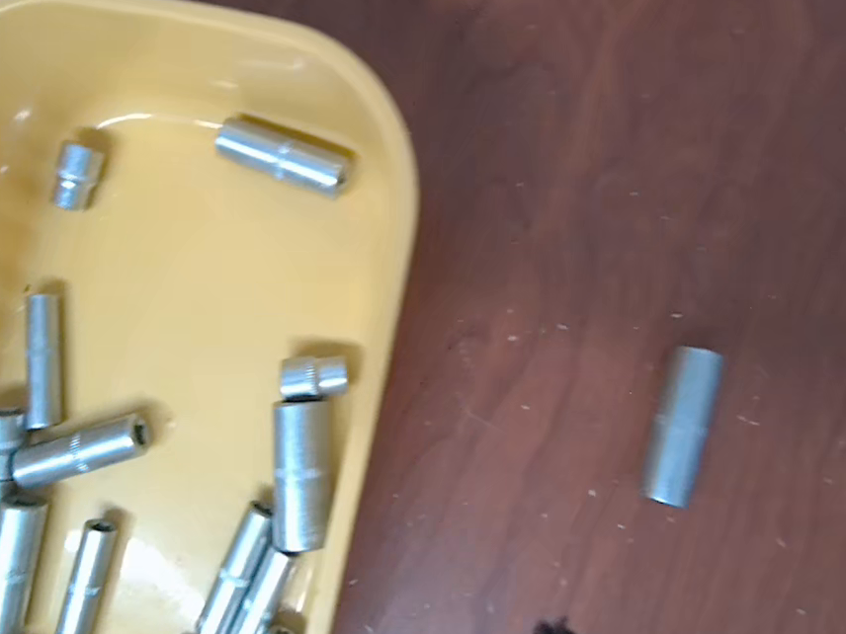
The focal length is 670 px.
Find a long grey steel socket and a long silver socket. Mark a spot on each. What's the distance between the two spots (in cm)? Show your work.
Long grey steel socket: pixel (99, 535), depth ~ 23.8 cm
Long silver socket: pixel (685, 412), depth ~ 21.3 cm
Offset across the image ~ 20.3 cm
Depth offset = 23.8 - 21.3 = 2.5 cm
Total distance = sqrt(offset across the image**2 + depth offset**2) = sqrt(20.3**2 + 2.5**2) = 20.5 cm
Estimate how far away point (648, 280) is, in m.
0.231
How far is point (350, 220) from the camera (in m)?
0.242
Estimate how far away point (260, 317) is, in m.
0.244
